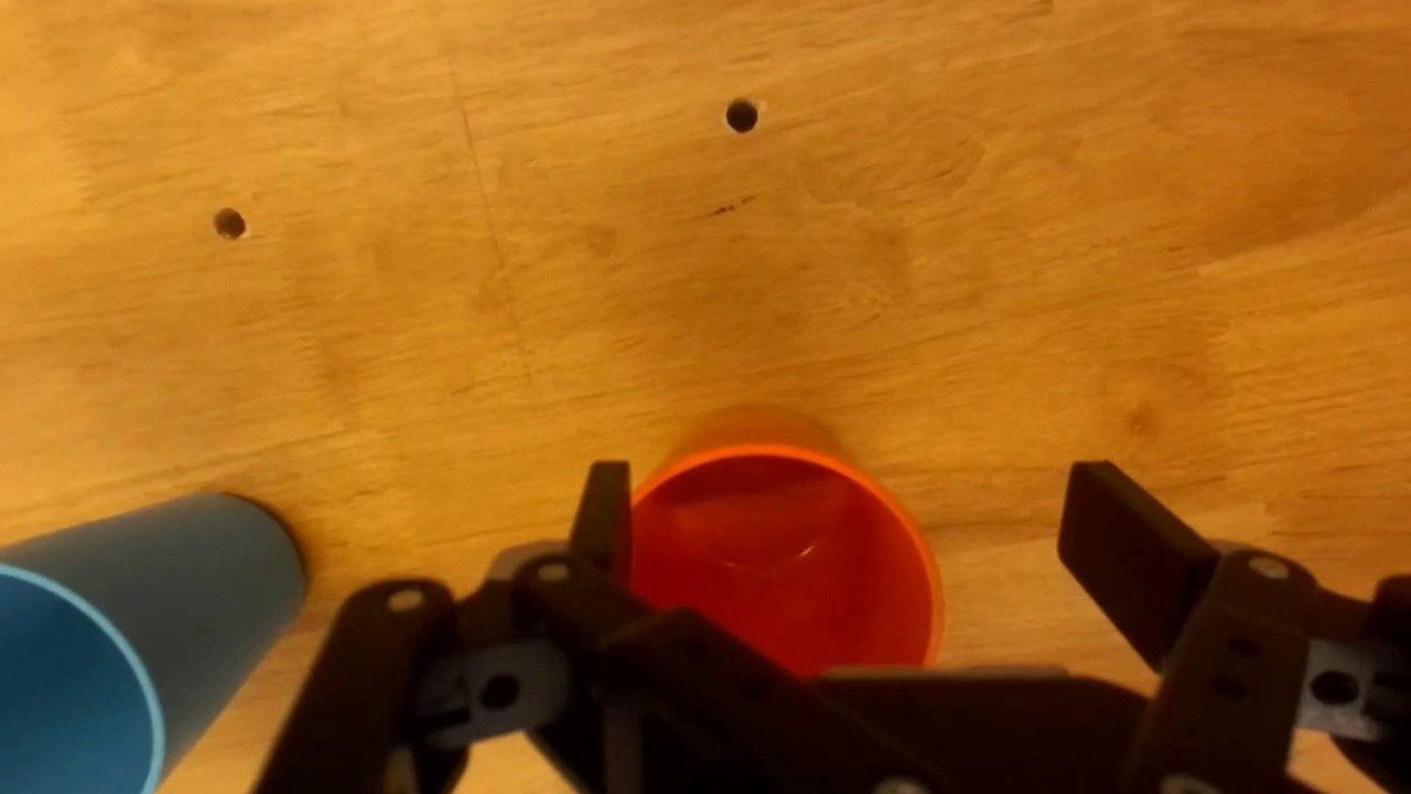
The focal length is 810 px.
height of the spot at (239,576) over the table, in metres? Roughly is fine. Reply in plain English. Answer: Its height is 0.03 metres.
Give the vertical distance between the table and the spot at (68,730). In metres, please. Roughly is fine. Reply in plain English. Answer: Its height is 0.05 metres.
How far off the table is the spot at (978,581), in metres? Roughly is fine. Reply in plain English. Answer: It's 0.00 metres up.
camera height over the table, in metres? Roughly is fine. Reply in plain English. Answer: The camera is at 0.25 metres.
